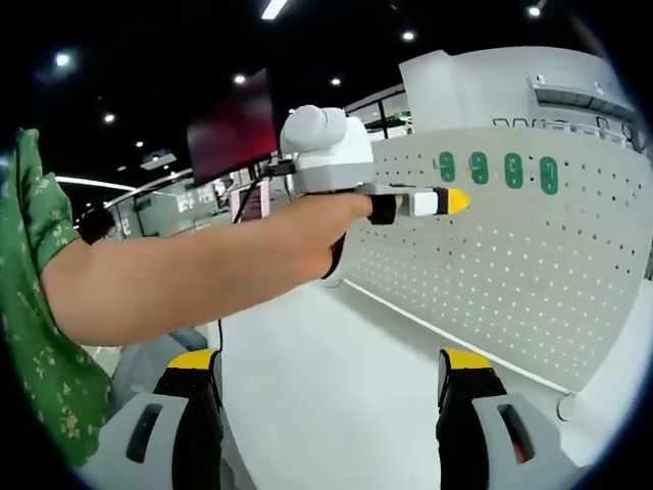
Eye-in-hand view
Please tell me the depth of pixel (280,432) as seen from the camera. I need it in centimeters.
23.7
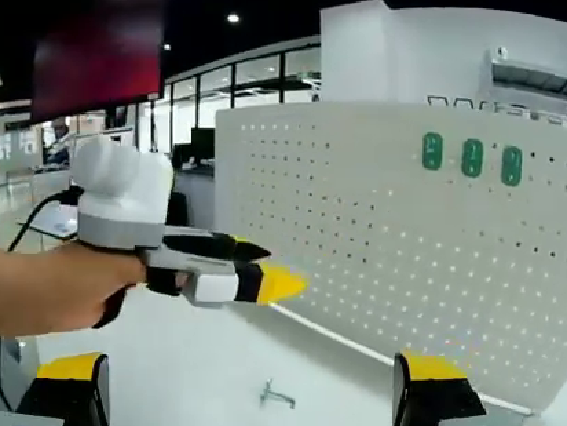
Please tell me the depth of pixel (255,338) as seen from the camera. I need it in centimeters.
44.6
